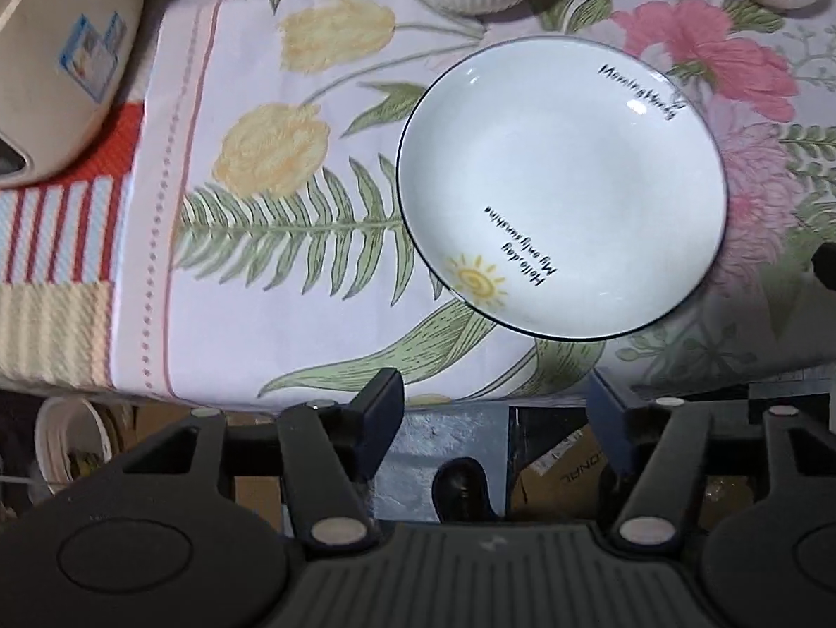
(1) Is the white plate seen at 562,188 under 0.48m wide? Write 1 for yes and 0 for no.
Solution: 1
(2) Identify the direction, left or right, in which the white plate seen at 562,188 must move to be horizontally centred in the picture.
Solution: left
